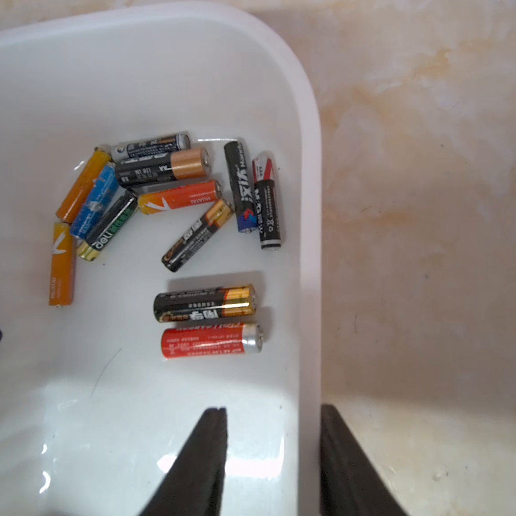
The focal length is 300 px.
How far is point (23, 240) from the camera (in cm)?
15.7
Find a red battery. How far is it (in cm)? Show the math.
Location: (231, 337)
Edges: (161, 343), (261, 337)
Size in pixels = sqrt((261 - 161)**2 + (343 - 337)**2) = 100 px
Physical size ~ 5.0 cm
Depth = focal length * physical size / size in pixels = 300 * 5.0 / 100 = 15.0 cm
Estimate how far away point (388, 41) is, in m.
0.153
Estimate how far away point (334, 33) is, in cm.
15.8
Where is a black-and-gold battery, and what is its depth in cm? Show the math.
Location: (207, 304)
Edges: (153, 309), (255, 299)
Size in pixels = sqrt((255 - 153)**2 + (309 - 299)**2) = 102 px
Physical size ~ 5.3 cm
Depth = focal length * physical size / size in pixels = 300 * 5.3 / 102 = 15.6 cm
